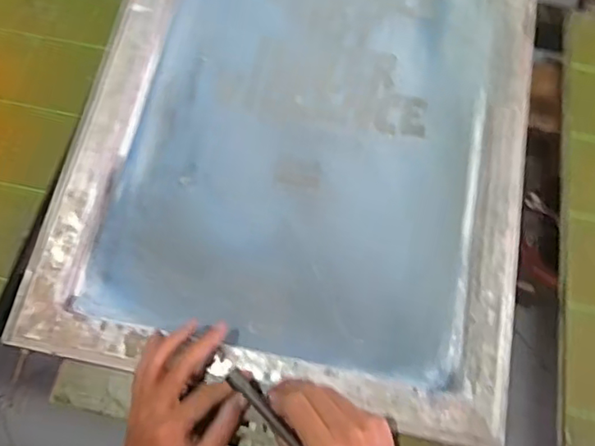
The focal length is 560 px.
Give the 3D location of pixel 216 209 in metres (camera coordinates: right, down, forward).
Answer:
(-0.089, -0.017, 0.616)

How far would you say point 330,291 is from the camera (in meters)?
0.587

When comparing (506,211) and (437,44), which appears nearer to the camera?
(506,211)

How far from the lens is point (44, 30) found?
2.432 feet

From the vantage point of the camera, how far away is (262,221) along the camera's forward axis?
0.608 metres

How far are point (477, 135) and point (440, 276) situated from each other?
16.3 centimetres

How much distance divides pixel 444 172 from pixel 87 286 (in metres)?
0.400

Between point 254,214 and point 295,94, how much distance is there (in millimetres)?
149

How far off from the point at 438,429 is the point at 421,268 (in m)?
0.152

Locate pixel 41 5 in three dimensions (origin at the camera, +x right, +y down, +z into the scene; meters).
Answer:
(-0.346, -0.296, 0.728)

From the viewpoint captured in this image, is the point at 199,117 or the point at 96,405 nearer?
the point at 96,405

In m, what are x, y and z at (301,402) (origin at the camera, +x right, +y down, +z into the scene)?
(0.004, 0.142, 0.472)

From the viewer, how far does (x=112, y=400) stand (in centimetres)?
56.5

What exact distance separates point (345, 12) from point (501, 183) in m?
0.274

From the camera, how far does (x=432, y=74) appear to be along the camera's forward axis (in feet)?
2.089

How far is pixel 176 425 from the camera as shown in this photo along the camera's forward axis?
484mm

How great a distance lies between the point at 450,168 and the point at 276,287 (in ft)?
0.753

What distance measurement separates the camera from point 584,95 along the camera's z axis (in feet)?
2.188

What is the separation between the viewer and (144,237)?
61.1 cm

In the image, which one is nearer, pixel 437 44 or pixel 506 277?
pixel 506 277

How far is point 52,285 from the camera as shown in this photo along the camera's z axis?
0.576 metres
